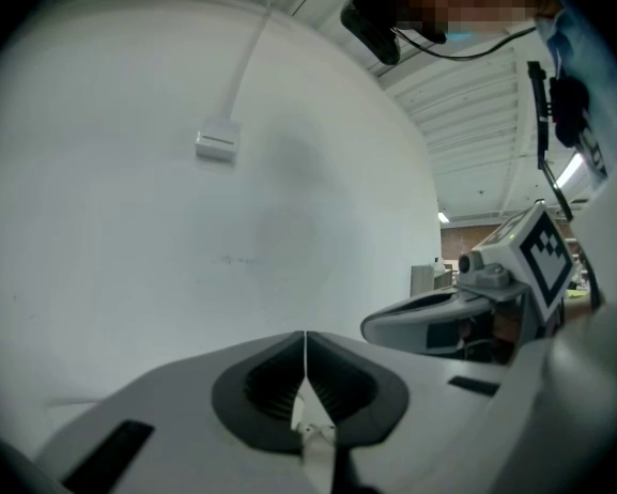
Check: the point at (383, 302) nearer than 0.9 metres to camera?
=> yes
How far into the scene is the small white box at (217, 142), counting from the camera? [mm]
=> 256 millimetres
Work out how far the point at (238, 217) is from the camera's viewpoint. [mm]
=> 319 millimetres
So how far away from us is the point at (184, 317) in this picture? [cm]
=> 24.7 centimetres
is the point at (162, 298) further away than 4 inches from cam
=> yes
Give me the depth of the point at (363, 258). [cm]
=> 54.0 centimetres
